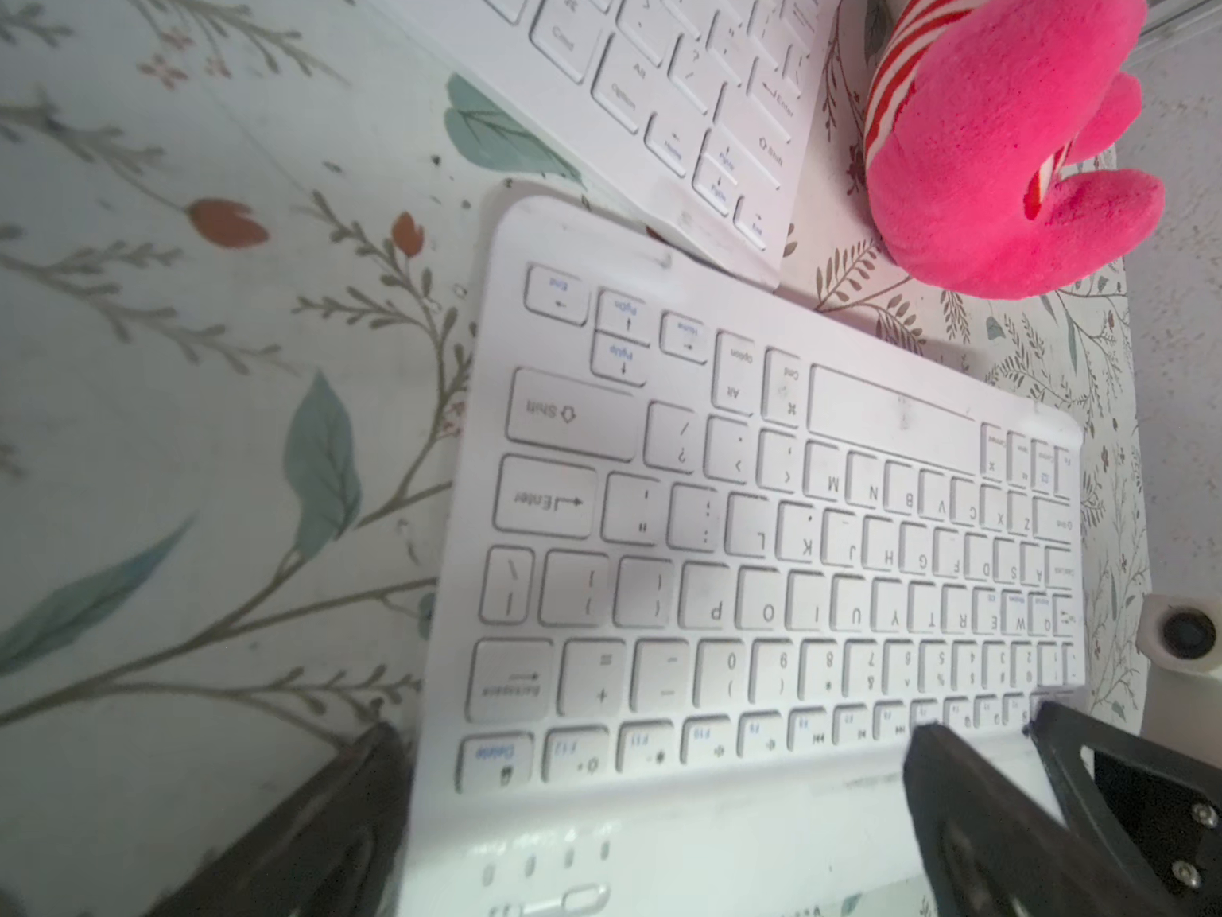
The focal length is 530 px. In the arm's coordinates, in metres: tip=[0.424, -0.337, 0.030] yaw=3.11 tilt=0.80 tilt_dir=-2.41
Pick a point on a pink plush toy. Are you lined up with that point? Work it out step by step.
Pink plush toy: at (1002, 95)
Going straight down, the gripper lands at: (631, 724)
Error right in the image ≈ 0.094 m
Error up in the image ≈ 0.141 m
Image right, in the arm's axes = (cos(yaw), sin(yaw)) = (cos(3.11), sin(3.11)) = (-1.000, 0.032)
Image up, in the arm's axes = (-sin(yaw), cos(yaw)) = (-0.032, -1.000)
Move = error right · image right + error up · image up = 0.094 · (-1.000, 0.032) + 0.141 · (-0.032, -1.000) = (-0.099, -0.138) m
Target = tip + move = (0.424, -0.337) + (-0.099, -0.138) = (0.325, -0.475) m
Length of the move = √((-0.099)² + (-0.138)²) = 0.170 m
Lined up (within 0.02 m)? 0.170 ≥ 0.02, so no
